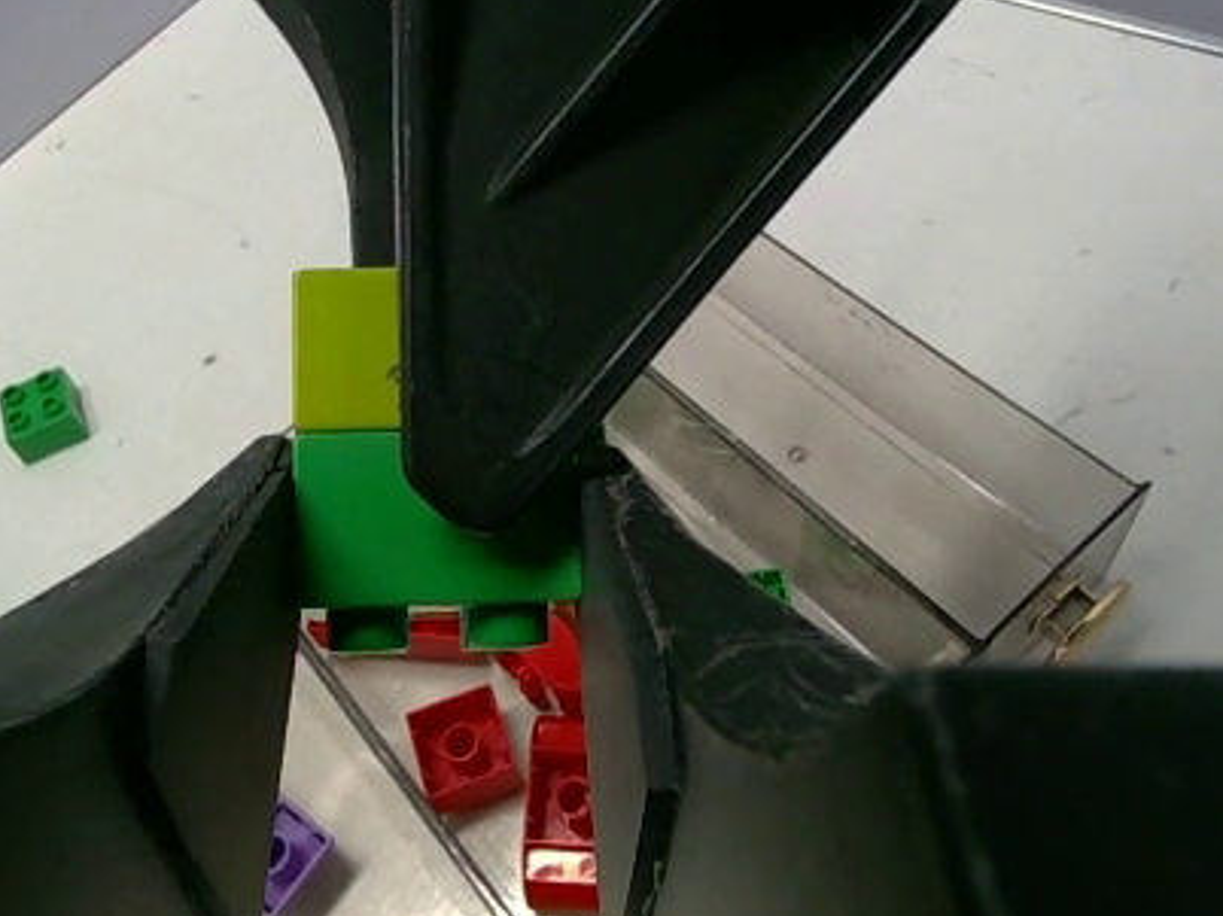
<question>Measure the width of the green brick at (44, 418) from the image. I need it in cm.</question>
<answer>The breadth of the green brick at (44, 418) is about 3.5 cm.</answer>
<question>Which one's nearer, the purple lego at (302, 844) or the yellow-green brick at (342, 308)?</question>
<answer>Between the yellow-green brick at (342, 308) and the purple lego at (302, 844), the nearer to the camera turns out to be the yellow-green brick.</answer>
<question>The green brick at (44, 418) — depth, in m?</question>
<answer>The depth of the green brick at (44, 418) is 0.535 m.</answer>
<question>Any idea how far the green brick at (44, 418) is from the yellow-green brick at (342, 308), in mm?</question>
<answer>As the crow flies, the green brick at (44, 418) to the yellow-green brick at (342, 308) is 440 mm.</answer>
